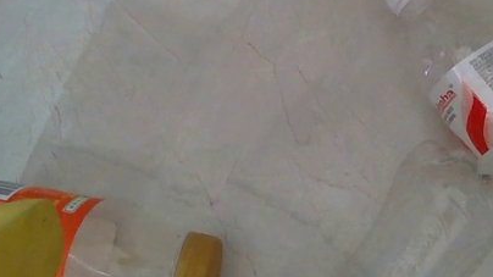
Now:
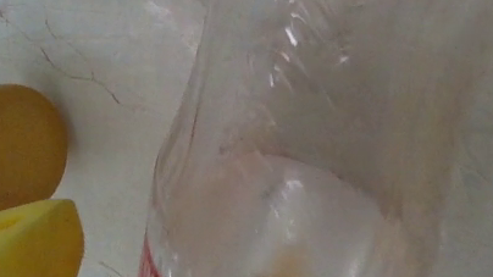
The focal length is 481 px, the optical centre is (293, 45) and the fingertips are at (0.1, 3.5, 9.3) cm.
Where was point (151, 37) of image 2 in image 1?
[290, 247]
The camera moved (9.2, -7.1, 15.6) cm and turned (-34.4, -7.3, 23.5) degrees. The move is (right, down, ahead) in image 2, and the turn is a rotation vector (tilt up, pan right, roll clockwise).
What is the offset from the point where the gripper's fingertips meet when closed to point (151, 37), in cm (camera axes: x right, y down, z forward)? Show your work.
In image 1: (290, 247)
Lens distortion: small
With the camera's turn undone = (290, 247) rotated by (34.4, 7.3, -23.5) degrees = (369, -73)
Shift in x = 369 - 151 = 218 px
Pixels from centre = 369 - 293 = 76 px
Depth = (focal length × move right - pixels from centre × move ahead) / shift = (481 × 9.2 - 76 × 15.6) / 218 = (4425.2 - 1185.6) / 218 = 3239.6 / 218 = 14.9 cm
Right of the camera = (x - centre x) × depth / focal length = (151 - 293) × 14.9 / 481 = -4.4 cm
Down from the camera = (y - centre y) × depth / focal length = (37 - 45) × 14.9 / 481 = -0.2 cm
Offset = (right, down, depth) - fingertips = (-4.4, -0.2, 14.9) - (0.1, 3.5, 9.3) = (-4.5, -3.7, 5.6) cm
Between the fingers? no
